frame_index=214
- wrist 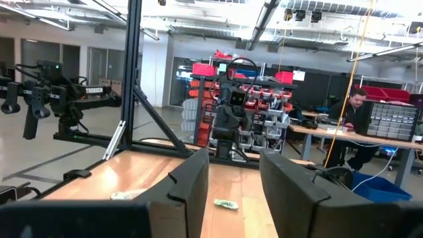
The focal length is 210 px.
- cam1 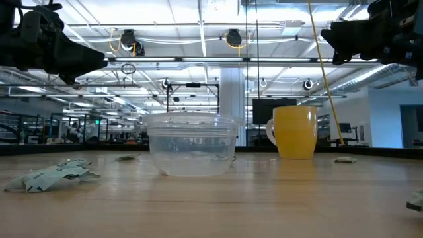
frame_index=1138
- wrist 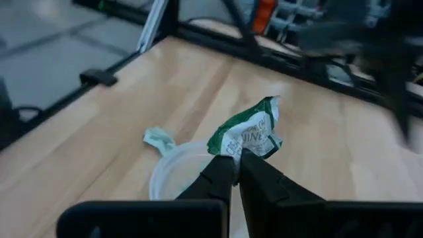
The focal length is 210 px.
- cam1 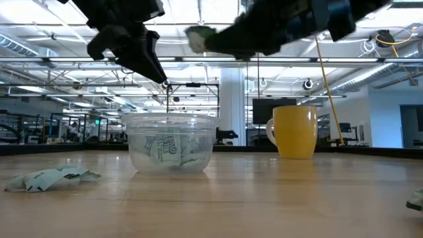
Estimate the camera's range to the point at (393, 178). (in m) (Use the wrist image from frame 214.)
2.84 metres
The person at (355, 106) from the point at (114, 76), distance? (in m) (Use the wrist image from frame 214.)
4.79 metres
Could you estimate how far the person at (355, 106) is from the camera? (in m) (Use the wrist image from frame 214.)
2.57 metres
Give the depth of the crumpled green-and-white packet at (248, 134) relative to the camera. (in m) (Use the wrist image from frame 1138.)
0.11 metres
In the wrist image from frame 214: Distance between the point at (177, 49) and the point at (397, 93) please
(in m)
4.19 metres
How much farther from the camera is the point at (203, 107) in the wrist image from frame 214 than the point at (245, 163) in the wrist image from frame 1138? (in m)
2.61 metres
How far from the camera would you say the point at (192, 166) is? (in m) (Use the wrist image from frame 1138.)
0.27 metres
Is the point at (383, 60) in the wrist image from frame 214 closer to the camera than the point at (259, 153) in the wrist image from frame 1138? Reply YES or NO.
NO
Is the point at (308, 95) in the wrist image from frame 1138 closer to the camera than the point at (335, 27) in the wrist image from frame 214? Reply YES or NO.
YES
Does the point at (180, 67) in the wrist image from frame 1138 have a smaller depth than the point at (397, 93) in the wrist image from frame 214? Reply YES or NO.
YES
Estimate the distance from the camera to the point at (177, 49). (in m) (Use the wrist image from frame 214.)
5.01 metres
